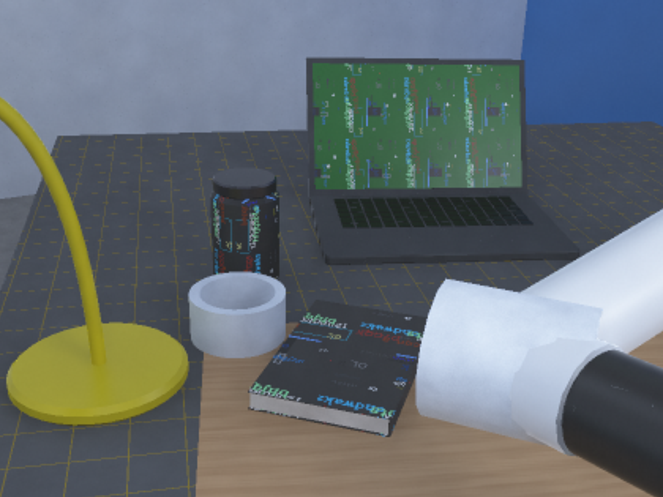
Between the laptop at pixel (423, 163) and the spot at (87, 450), which is nearer the lens?
=> the spot at (87, 450)
Can you tell if the spot at (379, 347) is more than 50 cm away from the camera?
=> yes
Of the book at pixel (343, 368) and the spot at (445, 68), which has the smaller depth?
=> the book at pixel (343, 368)
